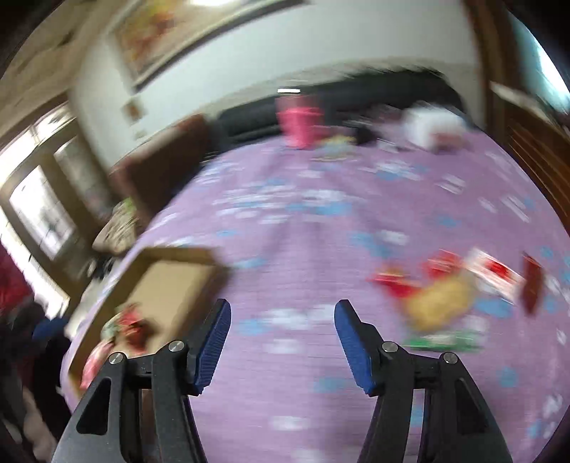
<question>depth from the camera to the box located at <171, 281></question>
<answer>318 mm</answer>
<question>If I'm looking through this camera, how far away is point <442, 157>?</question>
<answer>331 mm</answer>
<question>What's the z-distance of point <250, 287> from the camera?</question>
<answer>265 mm</answer>
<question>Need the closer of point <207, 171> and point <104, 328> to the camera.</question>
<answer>Point <104, 328></answer>
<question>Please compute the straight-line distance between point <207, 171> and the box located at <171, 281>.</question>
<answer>442 mm</answer>
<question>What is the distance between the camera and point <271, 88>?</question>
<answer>1377 mm</answer>
